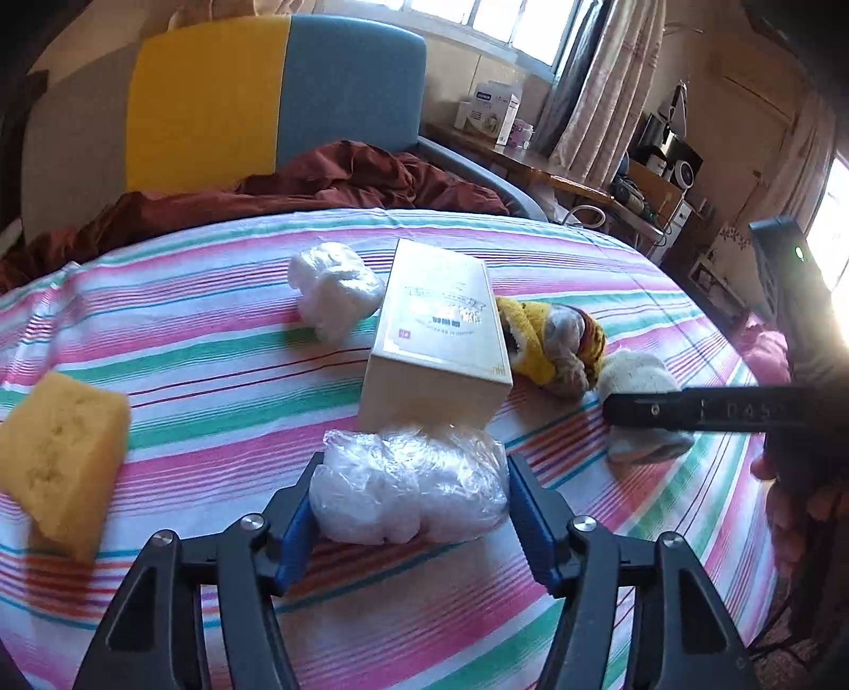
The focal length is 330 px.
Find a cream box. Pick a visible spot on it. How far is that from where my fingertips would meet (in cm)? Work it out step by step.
Where the fingertips would meet: at (417, 456), depth: about 13.1 cm
Cream box: at (437, 339), depth: about 12.0 cm
Ahead = object depth - fingertip depth = 12.0 - 13.1 = -1.1 cm
Right of the fingertips: about 0.8 cm
Down from the fingertips: about -4.6 cm
Distance = sqrt(ahead^2 + right^2 + down^2) = sqrt((-1.1)^2 + 0.8^2 + (-4.6)^2) = 4.8 cm
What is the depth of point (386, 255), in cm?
25.0
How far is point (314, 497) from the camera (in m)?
0.087
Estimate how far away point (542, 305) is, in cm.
16.8
